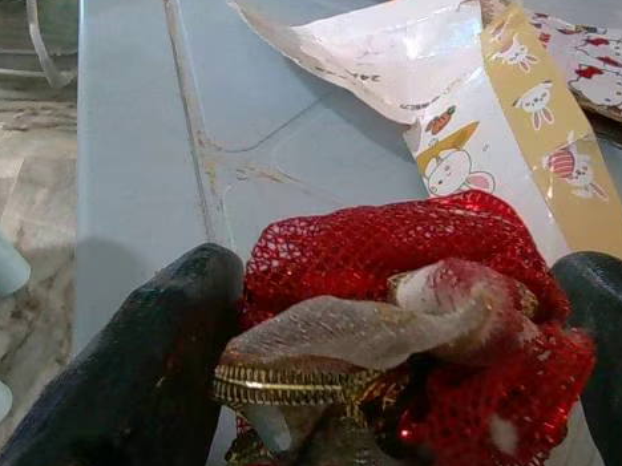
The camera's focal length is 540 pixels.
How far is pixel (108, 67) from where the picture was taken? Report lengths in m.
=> I'd say 0.18 m.
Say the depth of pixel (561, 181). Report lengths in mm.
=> It's roughly 125 mm from the lens.
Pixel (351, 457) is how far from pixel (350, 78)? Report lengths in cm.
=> Close to 12 cm.
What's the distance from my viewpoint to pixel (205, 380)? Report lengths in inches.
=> Somewhere near 3 in.
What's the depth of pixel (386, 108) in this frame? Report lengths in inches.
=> Roughly 6 in.
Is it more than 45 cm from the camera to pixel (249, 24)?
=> No
